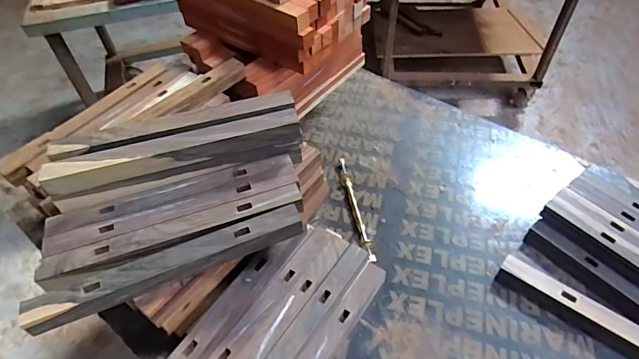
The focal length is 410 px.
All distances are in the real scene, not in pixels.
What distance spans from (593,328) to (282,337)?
44.1cm

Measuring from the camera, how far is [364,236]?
70.3 centimetres

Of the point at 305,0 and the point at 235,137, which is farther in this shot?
the point at 305,0

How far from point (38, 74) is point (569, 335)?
103.84 inches

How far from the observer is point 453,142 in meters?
0.84

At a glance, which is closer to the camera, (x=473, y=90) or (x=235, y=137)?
(x=235, y=137)

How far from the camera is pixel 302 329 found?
1.809 feet

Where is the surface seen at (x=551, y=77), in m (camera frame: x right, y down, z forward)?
(1.173, -0.515, 2.087)

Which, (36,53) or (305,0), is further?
(36,53)

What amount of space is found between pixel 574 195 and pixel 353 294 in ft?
1.31

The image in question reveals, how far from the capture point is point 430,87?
195.5 centimetres

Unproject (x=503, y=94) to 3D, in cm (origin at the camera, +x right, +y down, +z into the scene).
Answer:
(89.3, -41.3, 200.6)

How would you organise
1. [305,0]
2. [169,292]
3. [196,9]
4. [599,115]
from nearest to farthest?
[169,292]
[305,0]
[196,9]
[599,115]

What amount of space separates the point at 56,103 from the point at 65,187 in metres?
2.03

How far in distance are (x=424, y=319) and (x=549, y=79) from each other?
1920 mm

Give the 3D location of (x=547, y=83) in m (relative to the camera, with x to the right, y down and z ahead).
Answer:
(1.135, -0.481, 2.061)

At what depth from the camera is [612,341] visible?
577 mm

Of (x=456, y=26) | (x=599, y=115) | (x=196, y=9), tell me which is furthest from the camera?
(x=456, y=26)

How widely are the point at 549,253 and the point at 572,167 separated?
22.5cm

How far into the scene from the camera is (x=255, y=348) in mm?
537

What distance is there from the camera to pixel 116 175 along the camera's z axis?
1.796ft

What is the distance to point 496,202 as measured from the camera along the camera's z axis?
0.75 m

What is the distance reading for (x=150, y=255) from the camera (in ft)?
1.62
